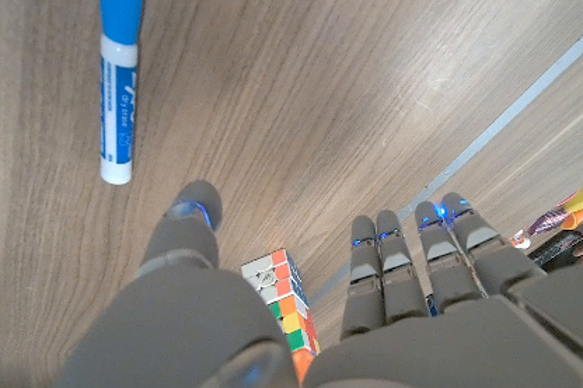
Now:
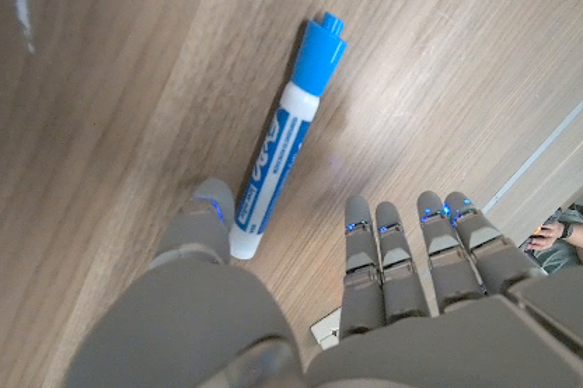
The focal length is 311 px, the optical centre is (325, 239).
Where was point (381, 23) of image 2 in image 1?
out of view
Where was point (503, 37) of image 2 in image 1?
out of view
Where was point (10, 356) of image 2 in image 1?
[4, 196]
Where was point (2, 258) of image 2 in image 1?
out of view
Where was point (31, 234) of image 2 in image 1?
out of view
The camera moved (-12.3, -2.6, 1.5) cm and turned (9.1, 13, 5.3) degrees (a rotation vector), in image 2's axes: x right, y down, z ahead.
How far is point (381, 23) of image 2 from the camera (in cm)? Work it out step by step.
In image 1: out of view, so can't triangulate
Depth by eye ≈ 13.1 cm
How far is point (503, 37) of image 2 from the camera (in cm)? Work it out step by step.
In image 1: out of view, so can't triangulate
Depth by eye ≈ 17.0 cm
